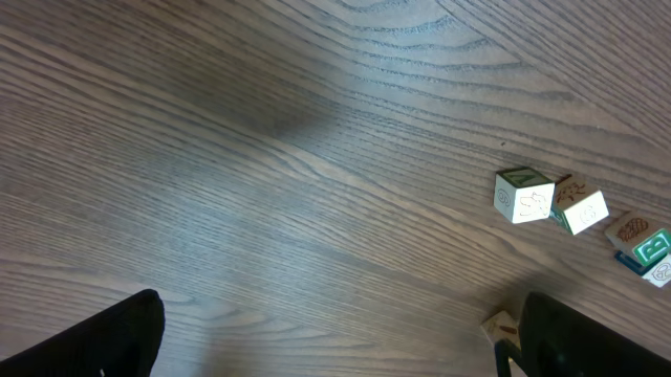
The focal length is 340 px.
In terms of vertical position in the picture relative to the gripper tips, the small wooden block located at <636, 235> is further up.
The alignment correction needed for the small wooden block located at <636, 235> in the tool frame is 25.7 cm to the right and 9.0 cm down.
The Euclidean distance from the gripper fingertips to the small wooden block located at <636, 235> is 32.2 cm.
